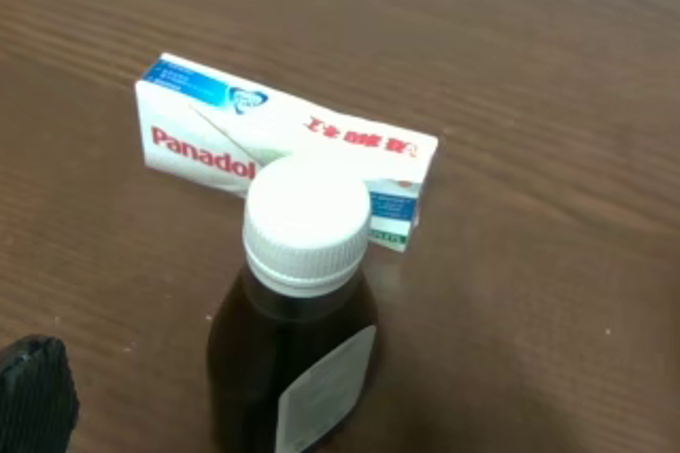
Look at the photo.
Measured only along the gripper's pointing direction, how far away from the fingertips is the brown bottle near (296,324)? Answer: About 6.1 cm, forward only.
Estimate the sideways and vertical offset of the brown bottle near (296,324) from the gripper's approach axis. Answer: Move the gripper 2.1 cm to the left and 4.7 cm down.
